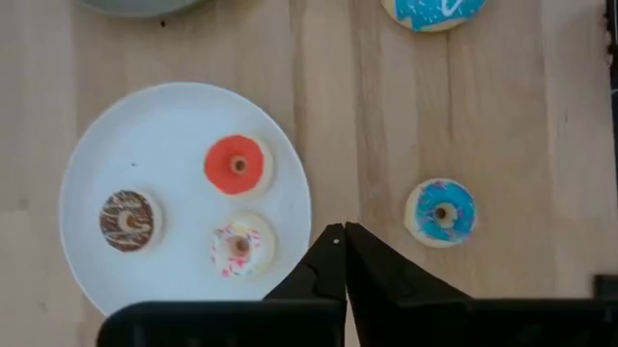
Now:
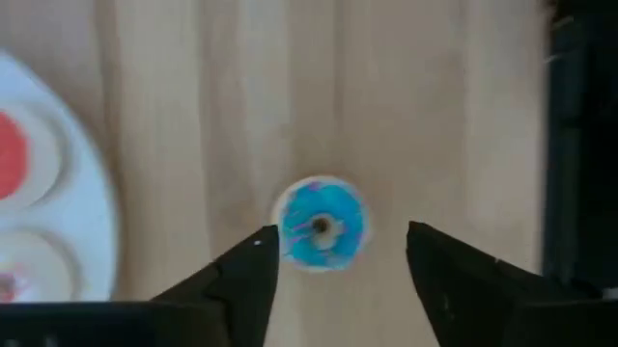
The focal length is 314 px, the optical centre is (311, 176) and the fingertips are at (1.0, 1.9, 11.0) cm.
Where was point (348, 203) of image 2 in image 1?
[463, 196]
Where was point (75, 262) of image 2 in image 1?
[276, 235]
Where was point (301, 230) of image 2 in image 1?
[429, 214]
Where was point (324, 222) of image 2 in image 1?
[444, 210]
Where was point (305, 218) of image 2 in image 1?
[433, 205]
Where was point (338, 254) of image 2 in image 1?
[458, 231]
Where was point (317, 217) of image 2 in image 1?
[440, 205]
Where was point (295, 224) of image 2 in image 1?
[427, 208]
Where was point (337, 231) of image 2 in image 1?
[454, 216]
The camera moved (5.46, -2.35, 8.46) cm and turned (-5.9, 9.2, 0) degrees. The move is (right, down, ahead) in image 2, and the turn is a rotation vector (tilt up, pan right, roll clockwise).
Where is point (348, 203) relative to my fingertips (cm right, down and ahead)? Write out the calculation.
In image 1: (463, 196)
Lens distortion: small
Without the rotation = (463, 196) rotated by (5.9, -9.2, 0) degrees = (405, 163)
Parallax in x = 405 − 348 = 57 px
Pixels from centre = 405 − 311 = 94 px
Depth = (focal length × move right − pixels from centre × move ahead) ÷ parallax = (314 × 5.46 − 94 × 8.46) ÷ 57 = (1714.44 − 795.24) ÷ 57 = 919.2 ÷ 57 = 16.1 cm
Right of the camera = (x − centre x) × depth ÷ focal length = (348 − 311) × 16.1 ÷ 314 = 1.9 cm
Down from the camera = (y − centre y) × depth ÷ focal length = (203 − 176) × 16.1 ÷ 314 = 1.4 cm
Offset = (right, down, depth) − fingertips = (1.9, 1.4, 16.1) − (1.0, 1.9, 11.0) = (0.9, -0.5, 5.1) cm
Between the fingers? no
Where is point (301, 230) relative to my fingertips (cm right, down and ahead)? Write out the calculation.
In image 1: (429, 214)
Lens distortion: small
Without the rotation = (429, 214) rotated by (5.9, -9.2, 0) degrees = (374, 180)
Parallax in x = 374 − 301 = 73 px
Pixels from centre = 374 − 311 = 63 px
Depth = (focal length × move right − pixels from centre × move ahead) ÷ parallax = (314 × 5.46 − 63 × 8.46) ÷ 73 = (1714.44 − 532.98) ÷ 73 = 1181.46 ÷ 73 = 16.2 cm
Right of the camera = (x − centre x) × depth ÷ focal length = (301 − 311) × 16.2 ÷ 314 = -0.5 cm
Down from the camera = (y − centre y) × depth ÷ focal length = (230 − 176) × 16.2 ÷ 314 = 2.8 cm
Offset = (right, down, depth) − fingertips = (-0.5, 2.8, 16.2) − (1.0, 1.9, 11.0) = (-1.5, 0.9, 5.2) cm
Between the fingers? no
